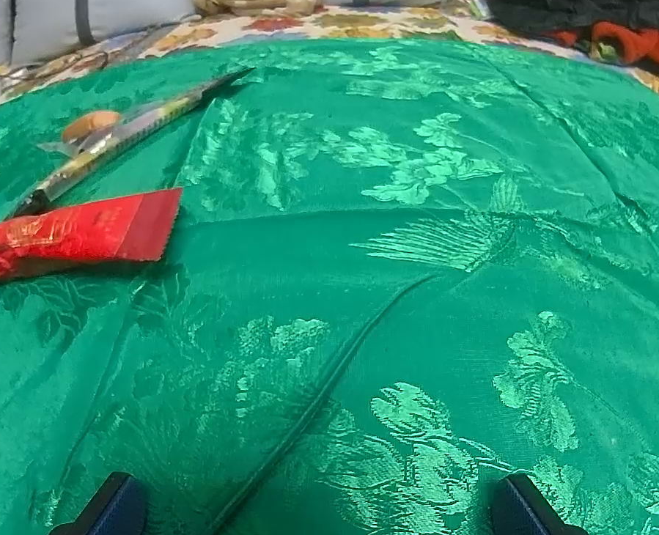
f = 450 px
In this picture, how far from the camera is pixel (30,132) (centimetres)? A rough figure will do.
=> 34 cm
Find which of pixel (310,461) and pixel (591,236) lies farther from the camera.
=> Pixel (591,236)
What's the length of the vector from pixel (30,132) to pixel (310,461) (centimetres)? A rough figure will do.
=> 39 cm
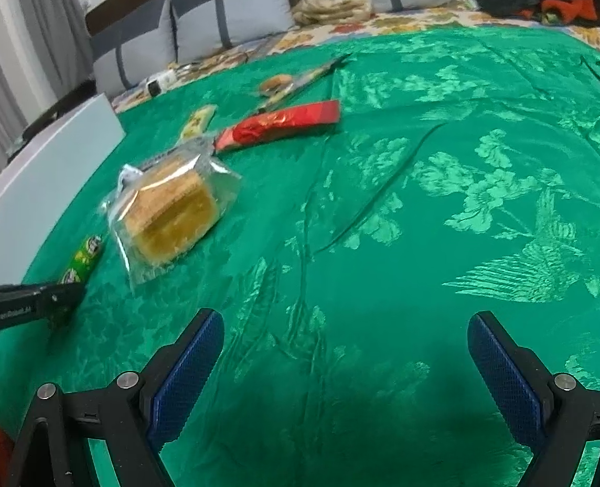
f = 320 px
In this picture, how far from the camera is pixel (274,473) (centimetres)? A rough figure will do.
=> 12 cm
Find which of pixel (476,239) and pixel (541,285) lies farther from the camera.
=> Pixel (476,239)
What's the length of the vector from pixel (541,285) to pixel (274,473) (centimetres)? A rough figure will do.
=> 17 cm
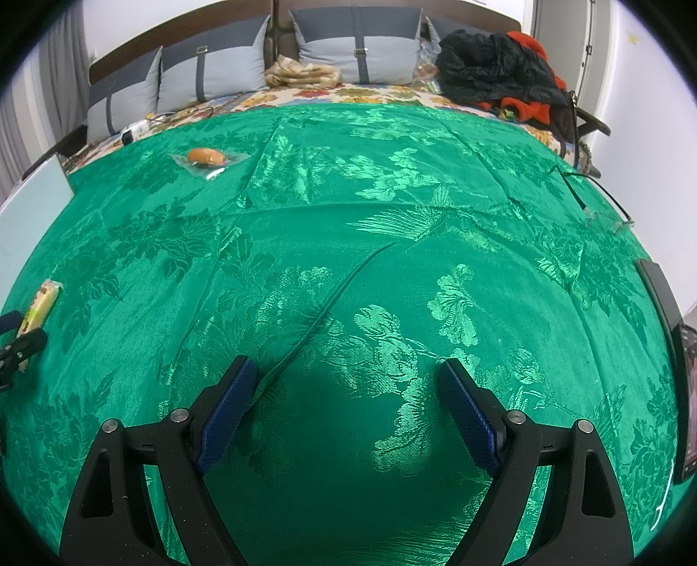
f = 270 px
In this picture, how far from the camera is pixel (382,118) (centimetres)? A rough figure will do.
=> 34 cm
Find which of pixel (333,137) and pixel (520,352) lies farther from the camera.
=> Pixel (333,137)
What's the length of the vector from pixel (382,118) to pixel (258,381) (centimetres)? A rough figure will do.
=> 39 cm
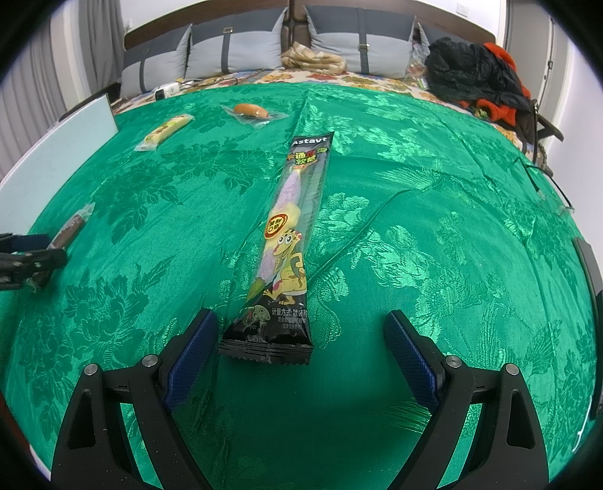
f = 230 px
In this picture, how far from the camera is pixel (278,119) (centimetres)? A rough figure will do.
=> 28 cm
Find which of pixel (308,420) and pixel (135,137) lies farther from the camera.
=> Pixel (135,137)
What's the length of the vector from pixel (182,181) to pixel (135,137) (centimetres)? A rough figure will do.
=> 24 cm
